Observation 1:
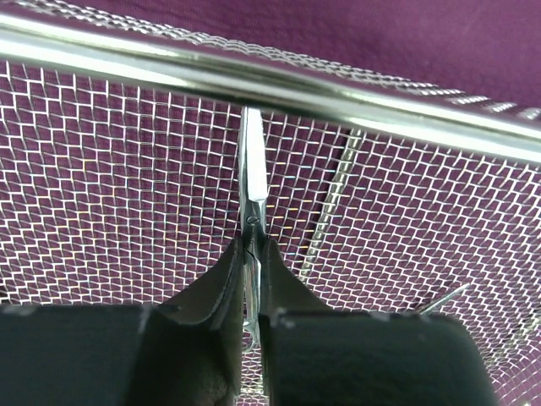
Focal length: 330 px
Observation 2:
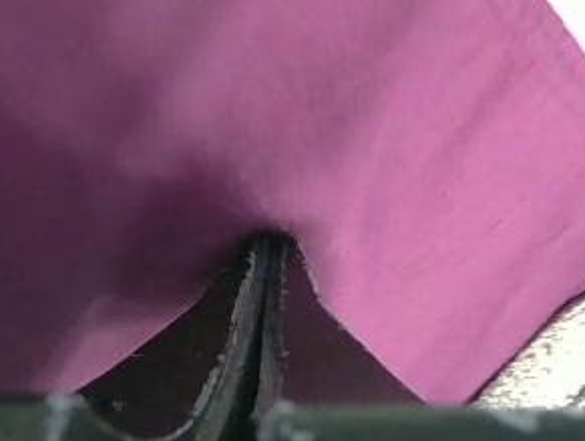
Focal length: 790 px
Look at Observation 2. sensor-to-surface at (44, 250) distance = 0.12 m
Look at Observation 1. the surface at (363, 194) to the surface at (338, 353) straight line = 0.12 m
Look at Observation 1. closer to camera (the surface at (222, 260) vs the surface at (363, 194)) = The surface at (222, 260)
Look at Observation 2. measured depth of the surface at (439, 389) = 0.26 m
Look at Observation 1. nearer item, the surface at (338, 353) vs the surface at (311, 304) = The surface at (338, 353)
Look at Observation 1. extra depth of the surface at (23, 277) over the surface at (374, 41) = 0.05 m
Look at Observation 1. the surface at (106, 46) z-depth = 0.09 m
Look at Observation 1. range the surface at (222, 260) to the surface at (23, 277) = 0.11 m
